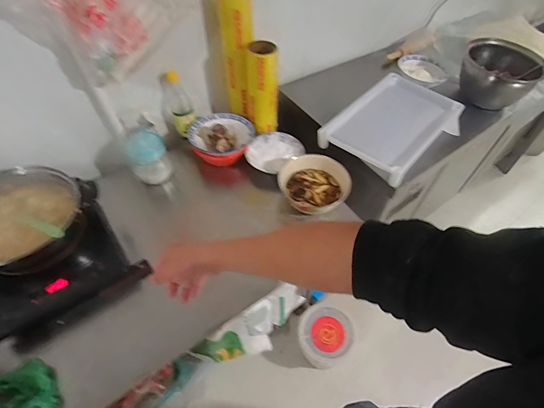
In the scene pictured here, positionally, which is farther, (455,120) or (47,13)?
(455,120)

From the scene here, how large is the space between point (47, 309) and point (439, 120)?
1246 millimetres

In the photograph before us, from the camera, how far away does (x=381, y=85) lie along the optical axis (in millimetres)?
1126

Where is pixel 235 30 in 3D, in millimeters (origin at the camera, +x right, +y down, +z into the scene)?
(-93, -456, 840)

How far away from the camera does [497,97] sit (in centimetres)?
105.6

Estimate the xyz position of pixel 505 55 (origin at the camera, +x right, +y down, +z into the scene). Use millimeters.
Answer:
(878, -559, 1107)

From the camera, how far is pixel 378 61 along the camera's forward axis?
1.229m

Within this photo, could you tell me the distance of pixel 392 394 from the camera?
1162 mm

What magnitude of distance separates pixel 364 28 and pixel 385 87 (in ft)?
1.134

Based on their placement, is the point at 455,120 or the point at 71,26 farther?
the point at 455,120

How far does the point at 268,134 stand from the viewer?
1.040 metres

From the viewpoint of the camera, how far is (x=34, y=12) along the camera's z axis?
0.653m

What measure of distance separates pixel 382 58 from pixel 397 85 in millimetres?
208

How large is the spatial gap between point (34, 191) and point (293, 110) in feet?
2.622

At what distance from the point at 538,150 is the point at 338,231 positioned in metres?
2.681

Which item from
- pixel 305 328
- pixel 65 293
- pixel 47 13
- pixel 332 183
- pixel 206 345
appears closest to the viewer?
pixel 47 13

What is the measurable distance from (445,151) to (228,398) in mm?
1302

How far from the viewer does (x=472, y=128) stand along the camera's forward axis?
122.3 centimetres

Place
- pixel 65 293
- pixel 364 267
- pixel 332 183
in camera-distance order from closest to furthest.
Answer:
pixel 364 267, pixel 65 293, pixel 332 183

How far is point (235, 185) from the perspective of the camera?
1.060 m

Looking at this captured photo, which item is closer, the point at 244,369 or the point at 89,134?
the point at 89,134

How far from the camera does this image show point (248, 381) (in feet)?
4.280

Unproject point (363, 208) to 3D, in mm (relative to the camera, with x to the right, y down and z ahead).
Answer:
(367, 17, 1218)
